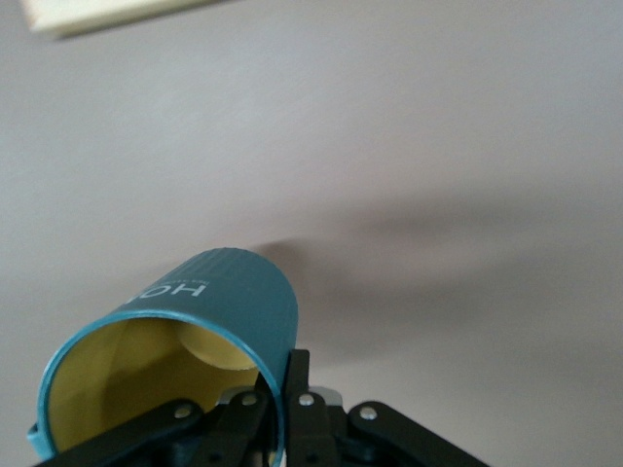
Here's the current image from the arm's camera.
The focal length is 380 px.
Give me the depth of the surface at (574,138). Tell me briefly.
Depth: 0.249 m.
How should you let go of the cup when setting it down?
Lower it gently, then open slowly
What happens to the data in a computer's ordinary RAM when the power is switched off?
The data in ordinary RAM is lost when the power goes off.
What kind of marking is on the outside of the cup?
White lettering
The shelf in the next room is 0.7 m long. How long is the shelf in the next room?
The shelf in the next room is 0.7 m long.
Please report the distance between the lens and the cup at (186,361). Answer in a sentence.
The depth is 0.201 m.
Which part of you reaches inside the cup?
One of your gripper fingers
